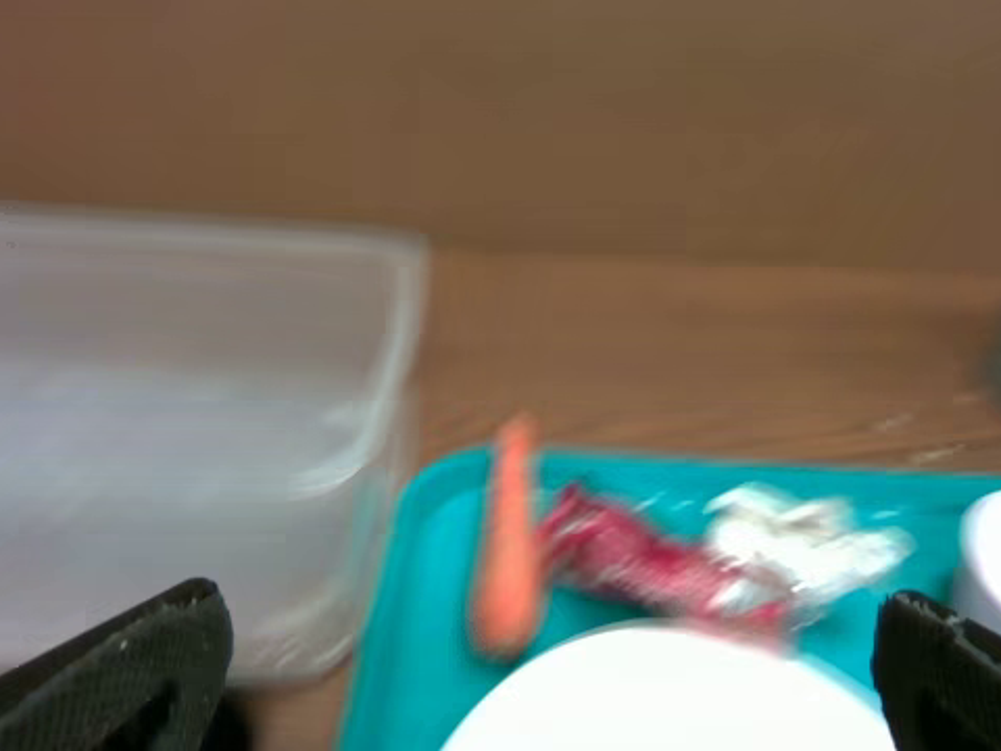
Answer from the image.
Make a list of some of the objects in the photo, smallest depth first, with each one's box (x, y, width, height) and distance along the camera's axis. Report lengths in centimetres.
white plate: [444, 624, 449, 127]; 26.2 cm
orange carrot: [469, 415, 75, 244]; 26.6 cm
white crumpled object: [705, 484, 208, 129]; 28.8 cm
red crinkled object: [538, 484, 250, 150]; 29.9 cm

